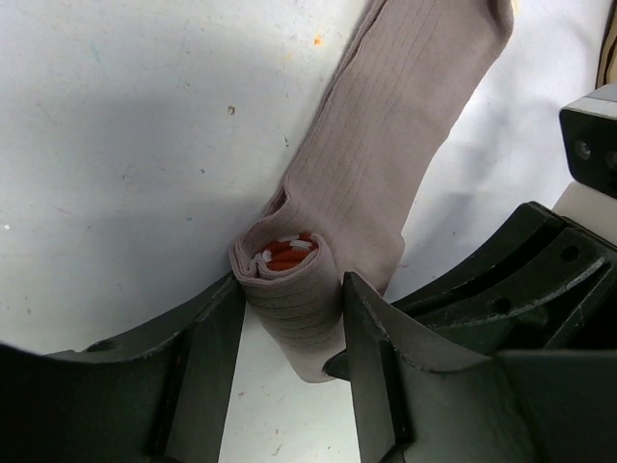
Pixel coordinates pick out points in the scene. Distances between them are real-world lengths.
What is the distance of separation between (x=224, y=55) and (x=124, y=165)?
0.154 ft

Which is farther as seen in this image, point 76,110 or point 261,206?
point 261,206

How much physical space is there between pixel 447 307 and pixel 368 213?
0.056m

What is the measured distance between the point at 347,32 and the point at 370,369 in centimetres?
12.6

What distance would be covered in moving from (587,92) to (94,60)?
36.2cm

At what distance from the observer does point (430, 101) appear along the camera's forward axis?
186mm

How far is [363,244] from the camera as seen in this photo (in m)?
0.186

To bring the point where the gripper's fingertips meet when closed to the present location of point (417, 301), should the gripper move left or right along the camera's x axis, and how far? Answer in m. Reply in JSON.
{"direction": "right", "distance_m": 0.058}

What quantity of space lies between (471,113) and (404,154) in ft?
0.207

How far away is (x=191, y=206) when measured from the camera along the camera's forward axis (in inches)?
5.14

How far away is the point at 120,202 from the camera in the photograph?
0.116 metres

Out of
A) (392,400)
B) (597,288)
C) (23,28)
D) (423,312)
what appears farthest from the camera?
(423,312)

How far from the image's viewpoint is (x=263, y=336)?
0.172m

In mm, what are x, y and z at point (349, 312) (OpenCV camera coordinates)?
(14, 26, 126)

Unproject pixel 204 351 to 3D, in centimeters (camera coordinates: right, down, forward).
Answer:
(-2.6, 3.0, 9.5)

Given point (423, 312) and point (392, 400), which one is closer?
point (392, 400)

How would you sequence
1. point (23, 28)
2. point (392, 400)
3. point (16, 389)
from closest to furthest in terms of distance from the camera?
1. point (16, 389)
2. point (392, 400)
3. point (23, 28)

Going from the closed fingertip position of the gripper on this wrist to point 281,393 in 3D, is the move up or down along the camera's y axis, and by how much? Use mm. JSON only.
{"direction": "down", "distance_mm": 64}

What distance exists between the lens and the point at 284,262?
0.469ft

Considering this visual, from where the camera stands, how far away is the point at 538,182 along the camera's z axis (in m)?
0.307

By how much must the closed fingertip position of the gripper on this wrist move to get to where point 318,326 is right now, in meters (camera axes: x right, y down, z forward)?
(0.011, 0.020, 0.003)

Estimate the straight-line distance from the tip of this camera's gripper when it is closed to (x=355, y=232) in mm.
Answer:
46

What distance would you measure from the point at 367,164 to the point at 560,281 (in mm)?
91

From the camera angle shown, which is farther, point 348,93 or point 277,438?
point 277,438

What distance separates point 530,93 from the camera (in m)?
0.251

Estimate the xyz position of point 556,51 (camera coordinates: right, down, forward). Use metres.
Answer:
(0.170, -0.124, 0.254)

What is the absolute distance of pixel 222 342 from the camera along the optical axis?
0.112 m
